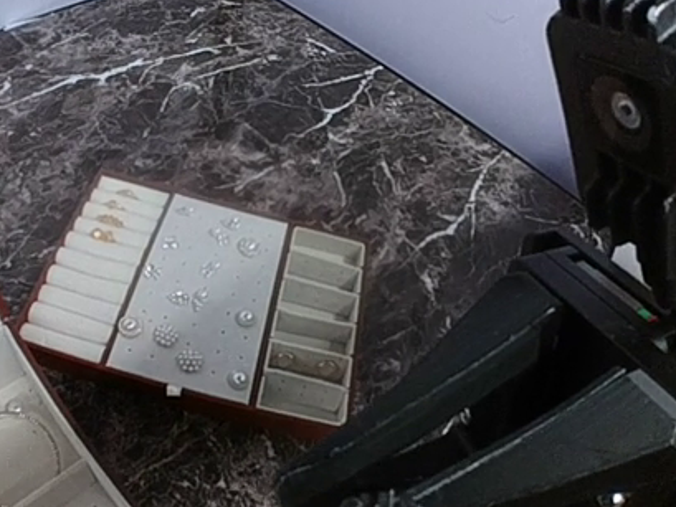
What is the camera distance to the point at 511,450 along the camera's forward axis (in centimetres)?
10.2

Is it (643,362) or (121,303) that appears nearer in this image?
(643,362)

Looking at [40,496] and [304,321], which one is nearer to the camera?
[40,496]

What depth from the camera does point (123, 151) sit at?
1.477 feet

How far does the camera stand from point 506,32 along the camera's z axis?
0.60 meters

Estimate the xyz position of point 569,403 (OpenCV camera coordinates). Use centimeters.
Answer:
(4.6, 3.1, 10.5)

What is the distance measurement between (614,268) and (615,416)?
53 mm

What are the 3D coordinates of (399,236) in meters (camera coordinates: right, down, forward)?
(0.051, -0.014, 0.468)

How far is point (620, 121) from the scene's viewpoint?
0.282ft

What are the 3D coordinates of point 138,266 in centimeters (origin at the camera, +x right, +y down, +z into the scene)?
(-13.2, 1.0, 36.0)

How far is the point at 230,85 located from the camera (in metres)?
0.54

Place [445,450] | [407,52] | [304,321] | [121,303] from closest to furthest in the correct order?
[445,450]
[121,303]
[304,321]
[407,52]

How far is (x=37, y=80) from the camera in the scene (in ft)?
1.56

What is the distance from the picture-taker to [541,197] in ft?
1.82

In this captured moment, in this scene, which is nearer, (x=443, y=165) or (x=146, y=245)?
(x=146, y=245)

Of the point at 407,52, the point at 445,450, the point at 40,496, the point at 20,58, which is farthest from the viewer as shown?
the point at 407,52

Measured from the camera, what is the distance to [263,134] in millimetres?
506

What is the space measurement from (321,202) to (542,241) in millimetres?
326

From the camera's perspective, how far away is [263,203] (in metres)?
0.45

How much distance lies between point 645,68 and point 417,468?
96 mm

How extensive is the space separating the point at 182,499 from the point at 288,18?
55.8cm

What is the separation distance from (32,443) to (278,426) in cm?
14.8

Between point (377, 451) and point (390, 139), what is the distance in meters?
0.46
